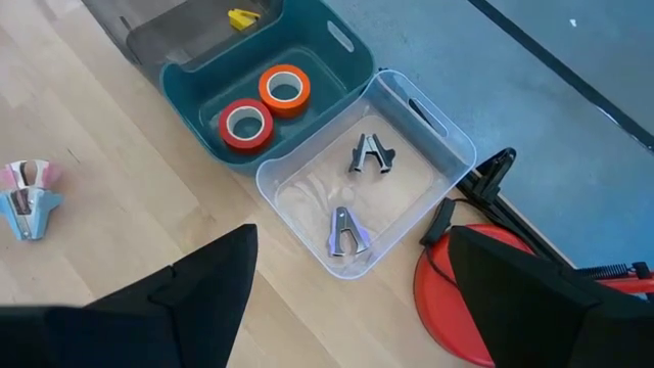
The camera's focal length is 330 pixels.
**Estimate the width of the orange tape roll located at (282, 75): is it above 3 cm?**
Yes.

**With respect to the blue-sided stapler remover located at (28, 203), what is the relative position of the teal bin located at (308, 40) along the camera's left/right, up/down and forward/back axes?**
28.9 cm to the right; 20.5 cm up; 8.0 cm forward.

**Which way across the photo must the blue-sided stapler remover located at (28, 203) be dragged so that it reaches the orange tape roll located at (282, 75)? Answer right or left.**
Right.

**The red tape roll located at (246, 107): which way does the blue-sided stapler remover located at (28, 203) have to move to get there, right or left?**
Right.

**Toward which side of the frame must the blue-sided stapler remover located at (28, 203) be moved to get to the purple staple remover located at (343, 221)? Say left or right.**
Right.

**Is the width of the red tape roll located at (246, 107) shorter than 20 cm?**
Yes.

